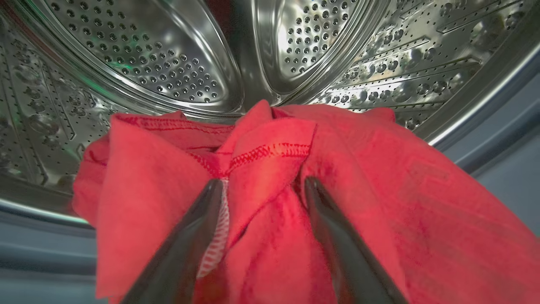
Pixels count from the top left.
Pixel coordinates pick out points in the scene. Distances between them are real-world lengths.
straight-line distance point column 63, row 270 to point column 70, row 253: 1 centimetre
distance camera to point column 63, row 270: 11 centimetres
camera range to point column 59, row 259: 11 centimetres
point column 70, row 253 camera range: 11 centimetres
